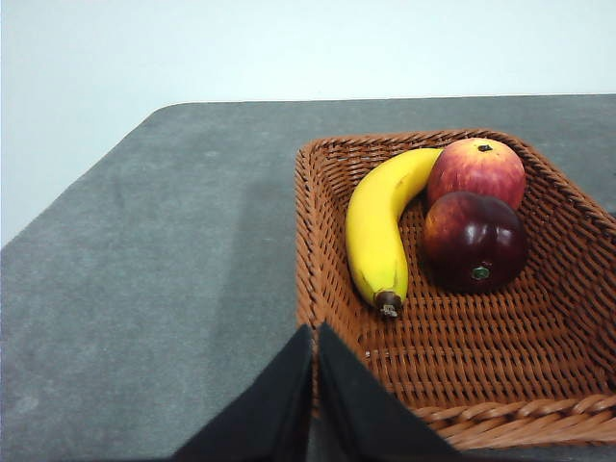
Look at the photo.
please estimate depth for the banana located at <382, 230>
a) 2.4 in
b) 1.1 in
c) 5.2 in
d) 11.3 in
d) 11.3 in

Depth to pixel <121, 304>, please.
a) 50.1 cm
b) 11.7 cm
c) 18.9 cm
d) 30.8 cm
d) 30.8 cm

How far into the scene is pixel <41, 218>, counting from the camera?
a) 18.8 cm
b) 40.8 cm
b) 40.8 cm

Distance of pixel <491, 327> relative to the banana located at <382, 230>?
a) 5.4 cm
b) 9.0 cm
b) 9.0 cm

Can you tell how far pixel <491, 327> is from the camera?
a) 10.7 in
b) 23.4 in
a) 10.7 in

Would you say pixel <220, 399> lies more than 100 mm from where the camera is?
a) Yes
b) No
a) Yes

